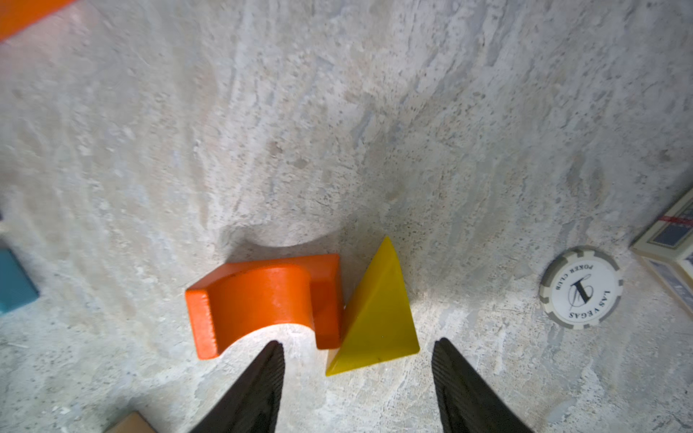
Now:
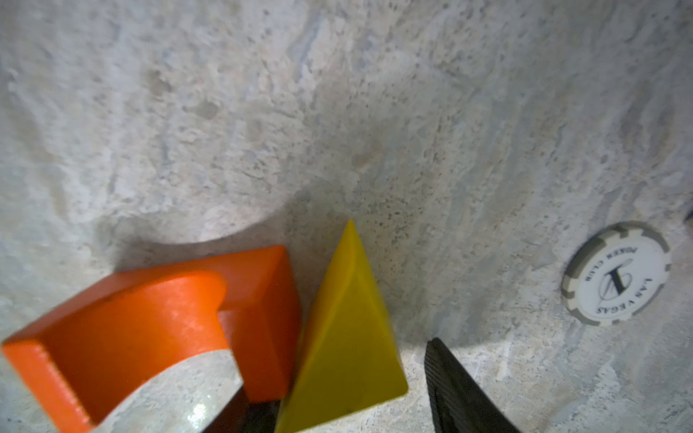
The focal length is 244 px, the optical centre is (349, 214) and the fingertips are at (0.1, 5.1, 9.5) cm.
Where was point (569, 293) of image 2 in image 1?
[544, 299]
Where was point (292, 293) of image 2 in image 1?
[342, 283]
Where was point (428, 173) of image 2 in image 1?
[435, 205]
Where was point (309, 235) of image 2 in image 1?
[355, 244]
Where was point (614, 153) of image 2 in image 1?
[565, 196]
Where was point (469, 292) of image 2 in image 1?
[468, 293]
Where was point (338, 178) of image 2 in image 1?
[376, 207]
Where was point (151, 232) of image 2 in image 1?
[254, 237]
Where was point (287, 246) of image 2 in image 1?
[339, 251]
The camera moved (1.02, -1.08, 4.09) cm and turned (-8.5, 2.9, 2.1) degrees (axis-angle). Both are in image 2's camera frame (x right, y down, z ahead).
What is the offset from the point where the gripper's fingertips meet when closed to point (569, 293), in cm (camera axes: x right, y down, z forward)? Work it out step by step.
Match in image 1: (544, 299)
Lens distortion: small
Corrected for the turn = (544, 299) rotated by (8.5, -2.9, -2.1) degrees = (520, 251)
Shift in x = 520 - 569 = -49 px
Pixels from centre = 520 - 349 = 171 px
Depth = (focal length * move right - pixels from centre * move ahead) / shift = (244 * 1.02 - 171 * 4.09) / (-49) = (248.88 - 699.39) / (-49) = -450.51 / (-49) = 9.2 cm
Right of the camera ~ 8.3 cm
Down from the camera ~ 2.8 cm
Offset = (right, down, depth) - fingertips = (8.3, 2.8, 9.2) - (0.1, 5.1, 9.5) = (8.2, -2.3, -0.3) cm
Would closing now pinch that exact spot? no
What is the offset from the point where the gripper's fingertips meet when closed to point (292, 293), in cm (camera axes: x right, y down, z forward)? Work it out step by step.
Match in image 1: (342, 283)
Lens distortion: small
Corrected for the turn = (342, 283) rotated by (8.5, -2.9, -2.1) degrees = (332, 246)
Shift in y = 246 - 293 = -47 px
Pixels from centre = 246 - 214 = 32 px
Depth = (focal length * move down - pixels from centre * move ahead) / shift = (244 * (-1.08) - 32 * 4.09) / (-47) = (-263.52 - 130.88) / (-47) = -394.4 / (-47) = 8.4 cm
Right of the camera ~ -2.0 cm
Down from the camera ~ 2.5 cm
Offset = (right, down, depth) - fingertips = (-2.0, 2.5, 8.4) - (0.1, 5.1, 9.5) = (-2.1, -2.6, -1.1) cm
Would closing now pinch that exact spot? no
